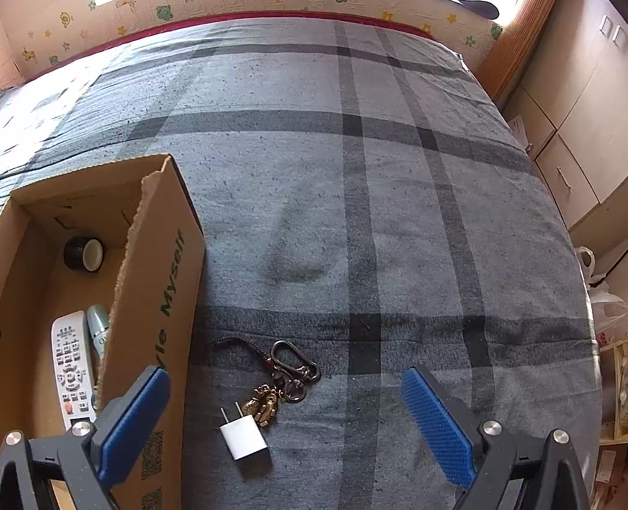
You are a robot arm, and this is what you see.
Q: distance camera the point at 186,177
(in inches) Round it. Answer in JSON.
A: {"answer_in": 12}
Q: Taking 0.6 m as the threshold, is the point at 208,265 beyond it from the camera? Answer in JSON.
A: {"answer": false}
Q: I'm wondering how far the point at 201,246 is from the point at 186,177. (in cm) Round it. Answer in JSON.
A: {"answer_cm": 11}
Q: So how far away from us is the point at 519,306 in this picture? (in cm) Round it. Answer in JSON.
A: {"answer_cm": 26}
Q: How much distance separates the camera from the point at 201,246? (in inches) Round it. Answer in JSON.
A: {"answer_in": 10}
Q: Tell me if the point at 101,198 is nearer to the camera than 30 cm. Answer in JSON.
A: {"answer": true}
